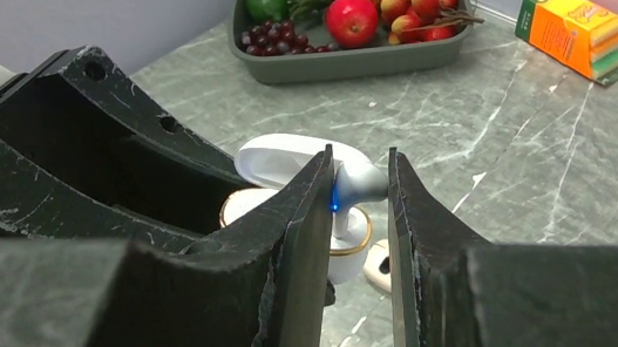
the earbud at (361, 182) from gripper fingertips: 0.9 centimetres
